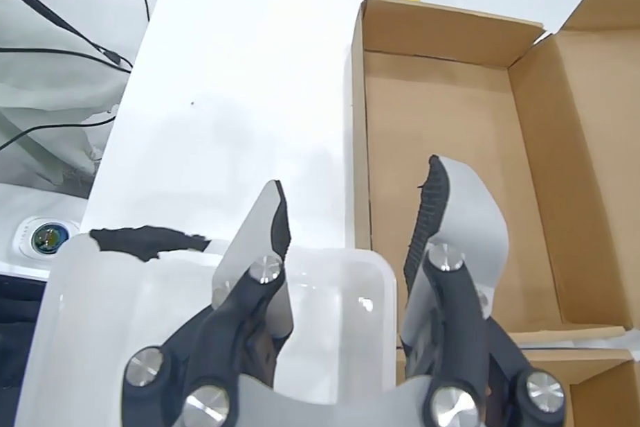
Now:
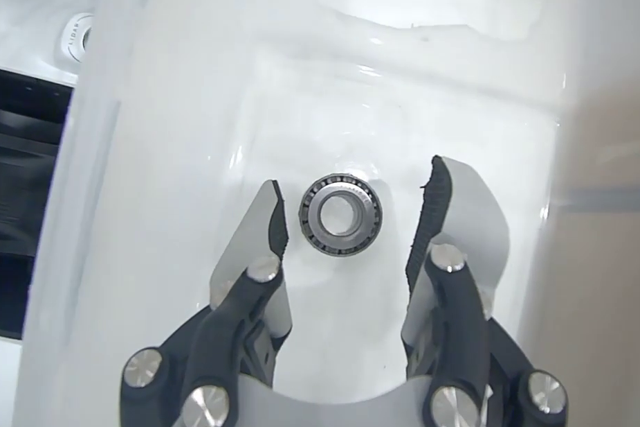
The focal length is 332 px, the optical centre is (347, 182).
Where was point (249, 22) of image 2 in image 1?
[137, 265]
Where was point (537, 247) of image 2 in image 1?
[340, 381]
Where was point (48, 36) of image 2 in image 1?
[4, 236]
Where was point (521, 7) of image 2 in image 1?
hidden
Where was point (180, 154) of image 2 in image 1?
[92, 356]
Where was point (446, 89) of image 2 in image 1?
hidden
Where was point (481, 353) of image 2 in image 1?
on the gripper
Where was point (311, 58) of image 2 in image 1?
[178, 279]
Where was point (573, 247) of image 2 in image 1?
[353, 380]
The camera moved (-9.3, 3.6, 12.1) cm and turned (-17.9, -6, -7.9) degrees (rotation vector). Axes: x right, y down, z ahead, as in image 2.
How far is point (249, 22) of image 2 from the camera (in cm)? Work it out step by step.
In image 1: (137, 265)
Lens distortion: small
Without the rotation = (137, 265) rotated by (17.9, 6, 7.9) degrees = (184, 133)
Shift in y = 133 - 22 = 111 px
Pixels from centre = 133 - 182 = -49 px
Depth = (focal length * move down - pixels from centre * move ahead) / shift = (332 * 3.6 - (-49) * 12.1) / 111 = (1195.2 - (-592.9)) / 111 = 1788.1 / 111 = 16.1 cm
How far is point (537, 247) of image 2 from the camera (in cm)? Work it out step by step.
In image 1: (340, 381)
Lens distortion: small
Without the rotation = (340, 381) rotated by (17.9, 6, 7.9) degrees = (356, 259)
Shift in x = 356 - 537 = -181 px
Pixels from centre = 356 - 347 = 9 px
Depth = (focal length * move right - pixels from centre * move ahead) / shift = (332 * (-9.3) - 9 * 12.1) / (-181) = (-3087.6 - 108.9) / (-181) = -3196.5 / (-181) = 17.7 cm
